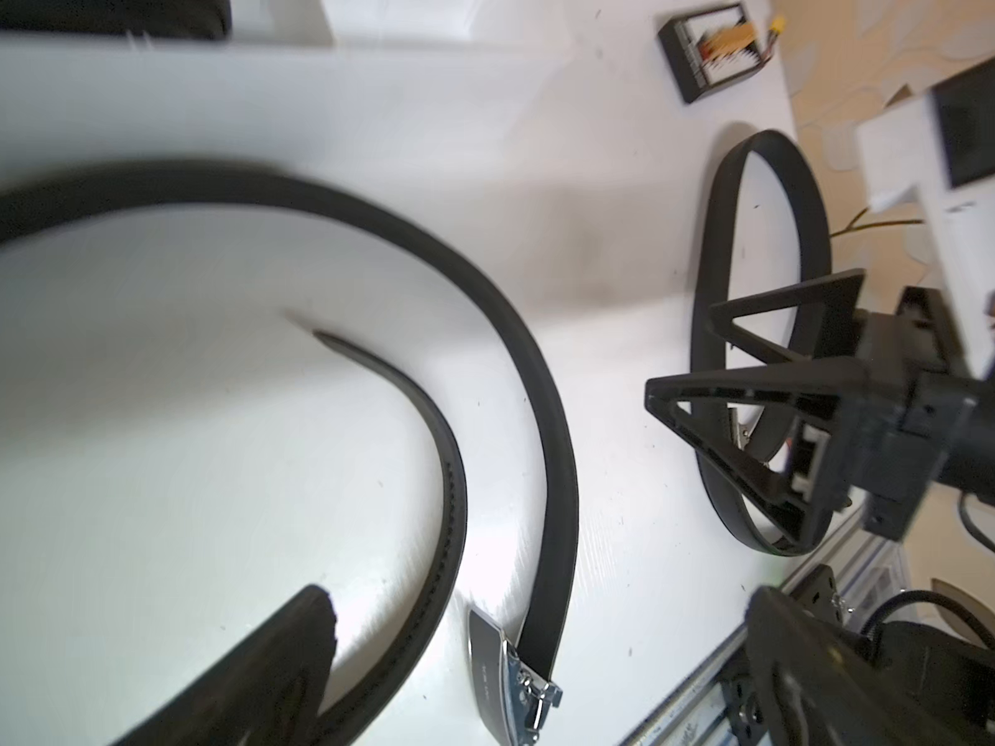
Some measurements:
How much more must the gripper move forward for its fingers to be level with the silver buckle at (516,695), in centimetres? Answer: 6.9
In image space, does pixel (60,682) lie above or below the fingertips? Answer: below
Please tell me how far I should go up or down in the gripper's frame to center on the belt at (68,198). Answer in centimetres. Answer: up: 7.1
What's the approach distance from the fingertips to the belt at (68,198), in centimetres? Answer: 12.0
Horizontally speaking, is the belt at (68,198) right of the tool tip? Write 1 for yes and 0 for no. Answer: 0
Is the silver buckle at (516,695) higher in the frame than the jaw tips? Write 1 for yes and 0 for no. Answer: 0
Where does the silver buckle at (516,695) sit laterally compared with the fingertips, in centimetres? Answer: left: 1.4
